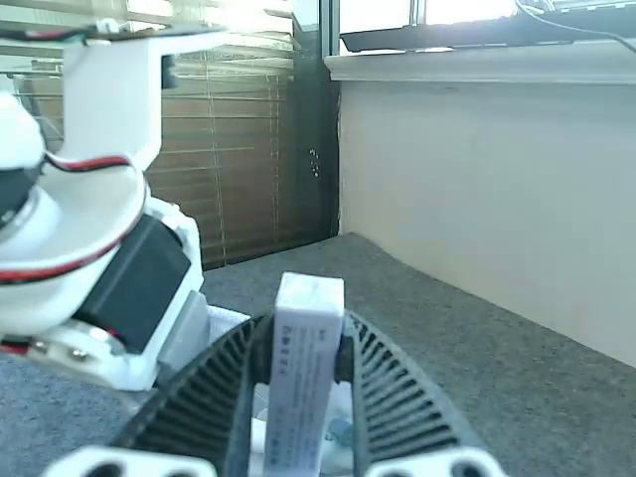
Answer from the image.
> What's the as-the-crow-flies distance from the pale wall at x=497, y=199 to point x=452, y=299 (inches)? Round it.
5 inches
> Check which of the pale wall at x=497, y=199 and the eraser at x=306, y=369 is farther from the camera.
the pale wall
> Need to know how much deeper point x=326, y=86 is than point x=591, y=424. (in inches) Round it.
12 inches
